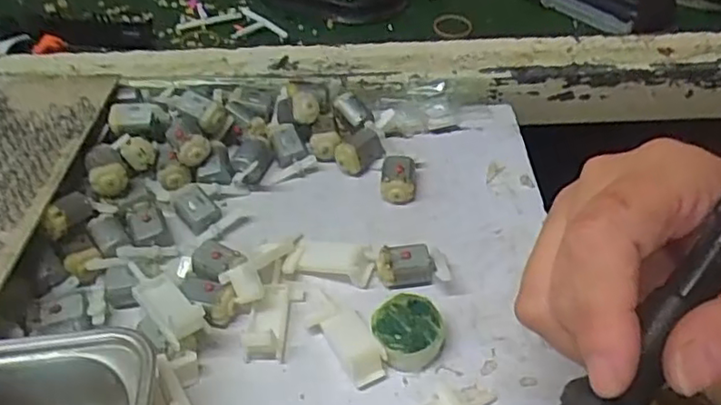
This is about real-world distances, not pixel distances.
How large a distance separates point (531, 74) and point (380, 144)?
0.128 metres

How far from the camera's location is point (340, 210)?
1.225ft

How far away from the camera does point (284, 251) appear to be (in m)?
0.336

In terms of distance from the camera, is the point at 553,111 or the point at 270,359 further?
the point at 553,111

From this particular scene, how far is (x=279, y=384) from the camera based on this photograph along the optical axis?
0.299 meters

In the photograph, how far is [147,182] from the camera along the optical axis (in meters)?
0.379

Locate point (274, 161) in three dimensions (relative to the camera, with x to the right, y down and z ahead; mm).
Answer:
(-52, -25, 391)

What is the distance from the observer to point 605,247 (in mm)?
178

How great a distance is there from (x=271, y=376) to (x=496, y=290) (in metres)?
0.121

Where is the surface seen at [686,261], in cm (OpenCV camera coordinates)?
(9.9, 1.8, 19.6)

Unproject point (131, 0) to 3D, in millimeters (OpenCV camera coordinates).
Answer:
(-192, -169, 541)

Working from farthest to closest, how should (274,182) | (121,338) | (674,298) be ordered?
(274,182)
(121,338)
(674,298)

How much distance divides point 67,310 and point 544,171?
1.144 ft

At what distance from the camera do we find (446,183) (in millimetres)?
387

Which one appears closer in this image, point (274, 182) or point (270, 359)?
point (270, 359)

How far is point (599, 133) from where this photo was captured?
0.483 meters

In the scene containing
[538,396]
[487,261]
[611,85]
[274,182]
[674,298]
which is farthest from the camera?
[611,85]

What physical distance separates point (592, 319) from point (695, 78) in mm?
343

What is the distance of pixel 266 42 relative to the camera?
1.577ft

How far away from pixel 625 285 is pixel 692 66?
33.8 cm

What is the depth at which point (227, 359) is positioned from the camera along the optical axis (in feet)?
1.013

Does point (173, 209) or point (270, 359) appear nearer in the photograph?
point (270, 359)

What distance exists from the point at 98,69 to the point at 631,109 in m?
0.375
